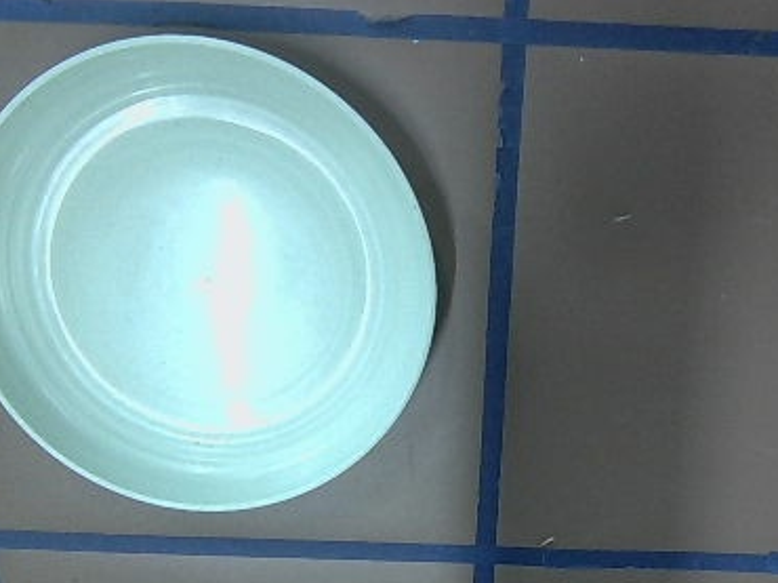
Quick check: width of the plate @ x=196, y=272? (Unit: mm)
198 millimeters
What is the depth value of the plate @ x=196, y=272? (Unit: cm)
42.5 centimeters
